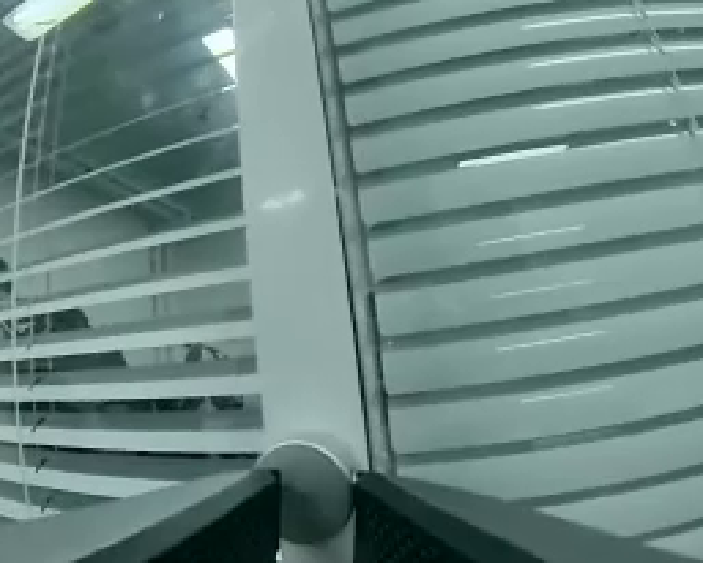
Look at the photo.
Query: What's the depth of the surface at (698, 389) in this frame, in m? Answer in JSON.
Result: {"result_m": 0.125}
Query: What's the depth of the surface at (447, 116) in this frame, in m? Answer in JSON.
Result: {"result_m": 0.156}
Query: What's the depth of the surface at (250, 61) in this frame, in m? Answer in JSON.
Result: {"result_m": 0.156}
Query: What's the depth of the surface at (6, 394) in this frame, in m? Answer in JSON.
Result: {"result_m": 0.190}
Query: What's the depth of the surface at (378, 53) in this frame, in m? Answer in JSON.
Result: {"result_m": 0.165}
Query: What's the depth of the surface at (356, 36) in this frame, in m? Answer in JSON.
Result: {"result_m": 0.168}
